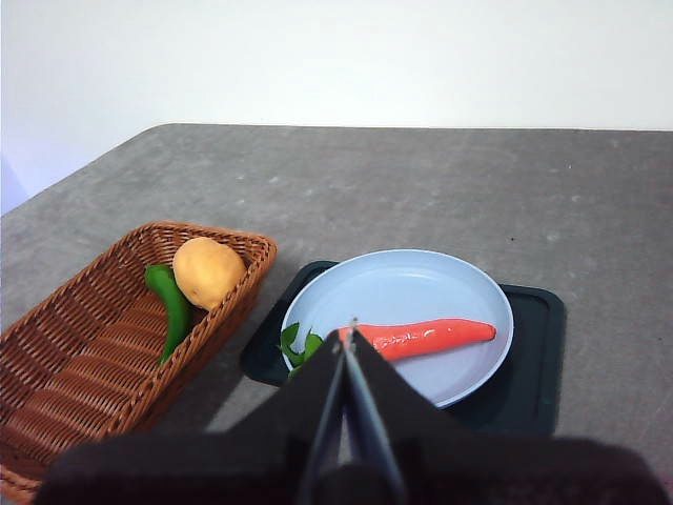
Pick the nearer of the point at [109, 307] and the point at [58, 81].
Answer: point at [109, 307]
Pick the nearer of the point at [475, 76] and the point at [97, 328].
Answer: point at [97, 328]
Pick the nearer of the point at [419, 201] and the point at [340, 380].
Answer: point at [340, 380]
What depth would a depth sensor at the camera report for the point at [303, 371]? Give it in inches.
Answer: 4.0
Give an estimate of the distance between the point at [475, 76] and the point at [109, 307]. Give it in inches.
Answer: 23.1
